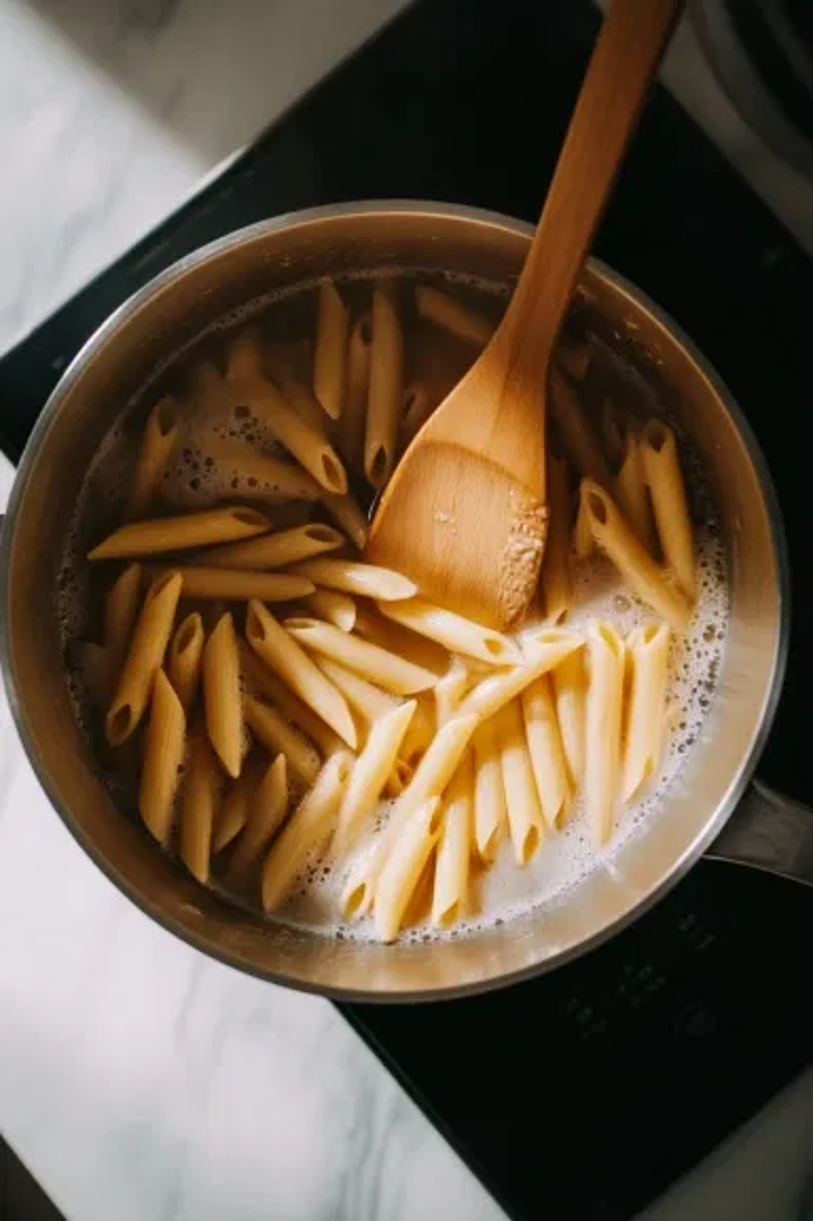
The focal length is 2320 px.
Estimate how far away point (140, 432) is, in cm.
54.9
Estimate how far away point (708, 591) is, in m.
0.547
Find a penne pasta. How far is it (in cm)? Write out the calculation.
Position in the image: (604, 726)
Edges: (600, 847), (606, 623)
Apparent span = sqrt((606 - 600)**2 + (847 - 623)**2) = 224 px
Real span ~ 5.2 cm
Distance from the camera = focal length * real span / apparent span = 2320 * 5.2 / 224 = 53.9 cm
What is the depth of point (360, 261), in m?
0.540
